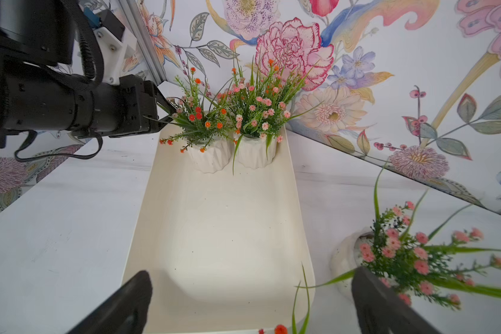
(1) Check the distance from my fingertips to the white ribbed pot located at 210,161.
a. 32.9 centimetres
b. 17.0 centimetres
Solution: a
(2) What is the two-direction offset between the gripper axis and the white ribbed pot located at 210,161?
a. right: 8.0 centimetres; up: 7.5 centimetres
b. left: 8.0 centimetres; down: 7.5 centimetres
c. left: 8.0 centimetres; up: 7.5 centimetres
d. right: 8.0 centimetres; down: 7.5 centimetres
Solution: b
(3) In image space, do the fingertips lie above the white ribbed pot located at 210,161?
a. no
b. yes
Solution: a
